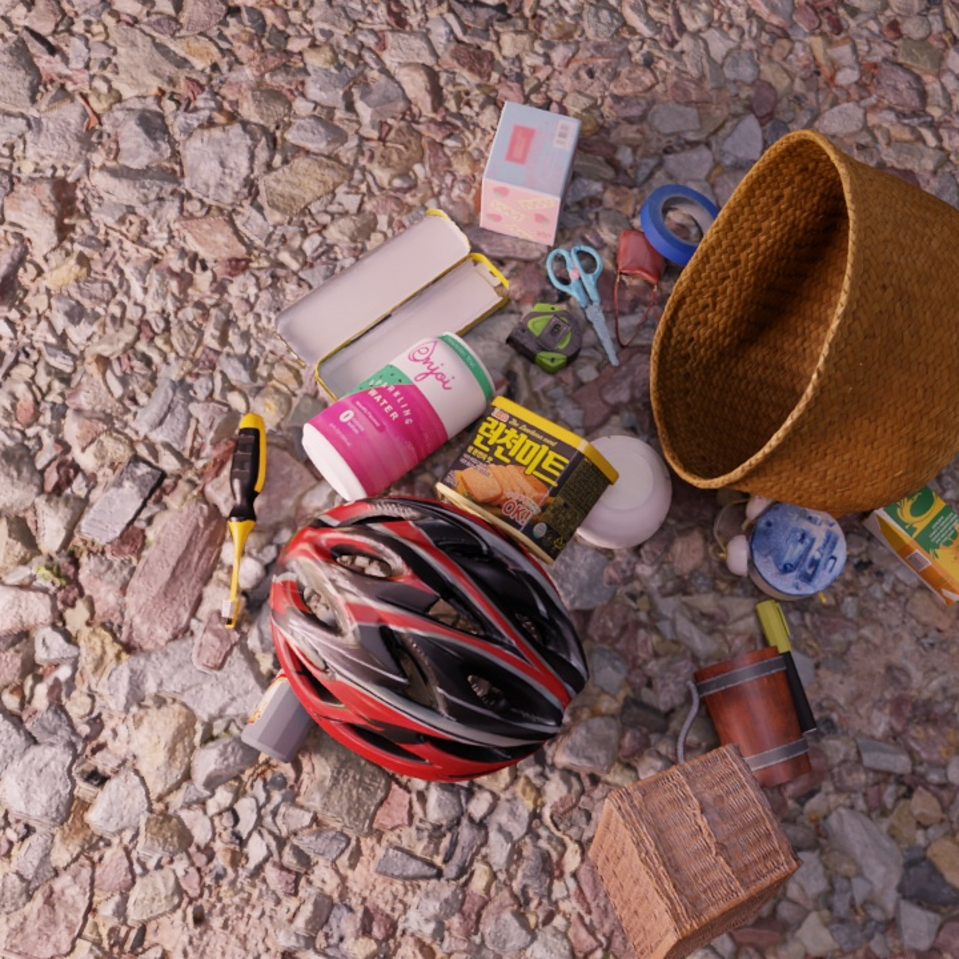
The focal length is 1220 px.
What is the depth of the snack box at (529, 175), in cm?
120.0
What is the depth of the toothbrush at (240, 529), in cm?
109.4
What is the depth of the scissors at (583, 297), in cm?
121.4
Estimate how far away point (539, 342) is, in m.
1.164
